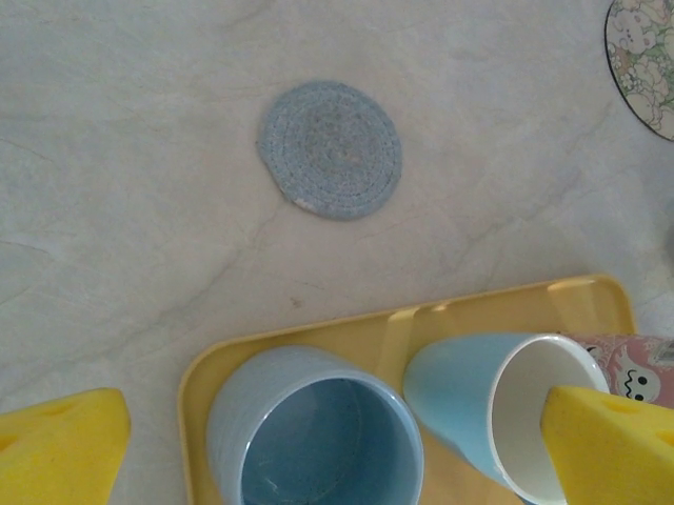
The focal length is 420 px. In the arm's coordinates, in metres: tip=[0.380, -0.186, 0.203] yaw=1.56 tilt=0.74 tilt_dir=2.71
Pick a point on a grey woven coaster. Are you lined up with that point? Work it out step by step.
Grey woven coaster: pixel (330, 149)
Where the gripper would land if lowered straight down: (233, 367)
Offset right in the picture ≈ 0.061 m
Offset up in the picture ≈ 0.150 m
Picture right, in the arm's axes = (cos(yaw), sin(yaw)) = (cos(1.56), sin(1.56)) = (0.011, 1.000)
Picture up, in the arm's axes = (-sin(yaw), cos(yaw)) = (-1.000, 0.011)
Move = offset right × picture right + offset up × picture up = 0.061 × (0.011, 1.000) + 0.150 × (-1.000, 0.011) = (-0.149, 0.063) m
Target = tip + move = (0.380, -0.186) + (-0.149, 0.063) = (0.231, -0.123) m
Distance to move = √((-0.149)² + 0.063²) = 0.162 m
Lined up (within 0.02 m)? 0.162 ≥ 0.02, so no
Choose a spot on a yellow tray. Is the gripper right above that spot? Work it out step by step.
Yellow tray: pixel (475, 316)
Where the gripper would land if lowered straight down: (233, 367)
Offset right in the picture ≈ 0.185 m
Offset up in the picture ≈ 0.033 m
Picture right, in the arm's axes = (cos(yaw), sin(yaw)) = (cos(1.56), sin(1.56)) = (0.011, 1.000)
Picture up, in the arm's axes = (-sin(yaw), cos(yaw)) = (-1.000, 0.011)
Move = offset right × picture right + offset up × picture up = 0.185 × (0.011, 1.000) + 0.033 × (-1.000, 0.011) = (-0.031, 0.185) m
Target = tip + move = (0.380, -0.186) + (-0.031, 0.185) = (0.349, -0.001) m
Distance to move = √((-0.031)² + 0.185²) = 0.188 m
Lined up (within 0.02 m)? 0.188 ≥ 0.02, so no
